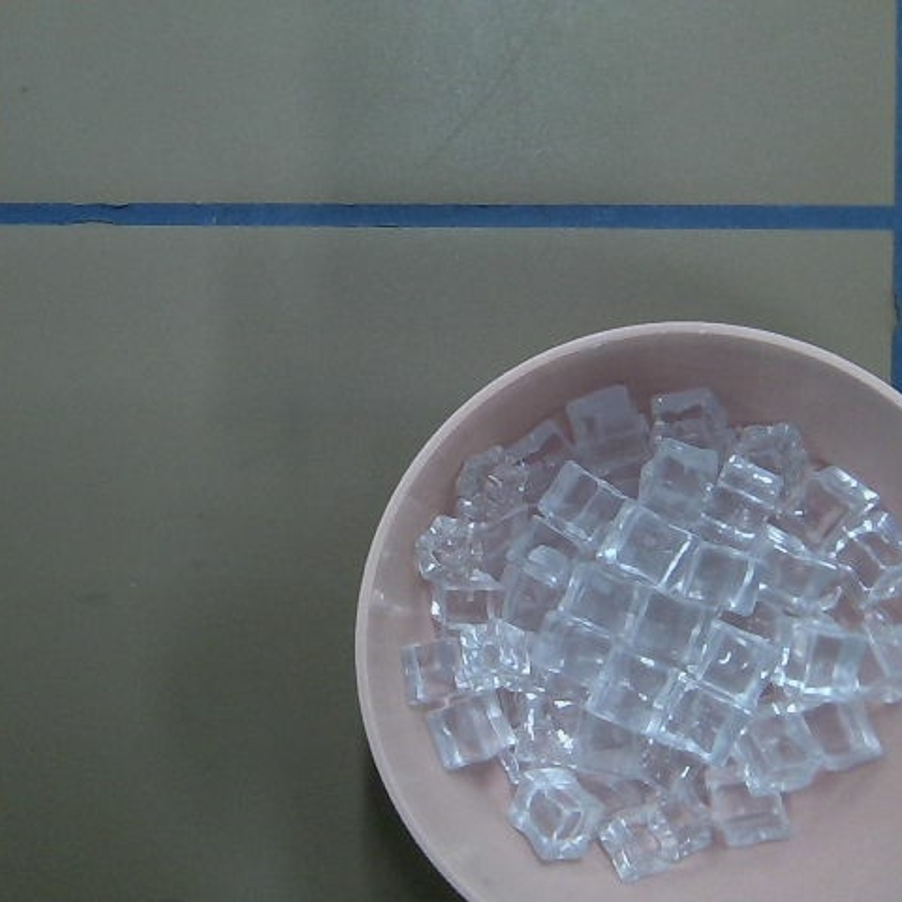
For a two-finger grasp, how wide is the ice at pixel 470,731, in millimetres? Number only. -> 26
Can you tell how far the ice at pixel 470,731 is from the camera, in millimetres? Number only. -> 312
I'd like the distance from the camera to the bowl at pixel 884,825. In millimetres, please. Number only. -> 284
